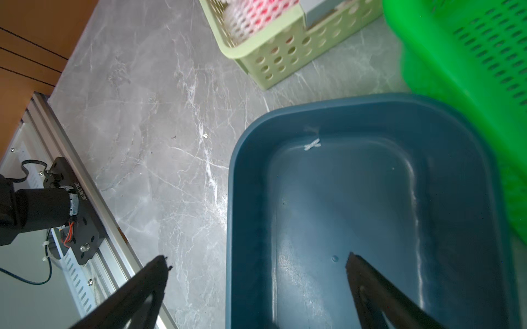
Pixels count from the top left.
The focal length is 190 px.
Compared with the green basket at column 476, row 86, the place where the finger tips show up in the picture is lower.
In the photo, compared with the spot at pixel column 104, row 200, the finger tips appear lower.
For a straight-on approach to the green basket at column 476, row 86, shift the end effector 11.4 cm right and 7.7 cm up.
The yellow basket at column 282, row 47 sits 16.7 cm from the gripper's fingertips.
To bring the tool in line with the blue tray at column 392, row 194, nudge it right.
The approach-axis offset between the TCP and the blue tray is 7.7 cm.
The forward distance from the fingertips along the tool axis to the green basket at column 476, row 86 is 4.1 cm.
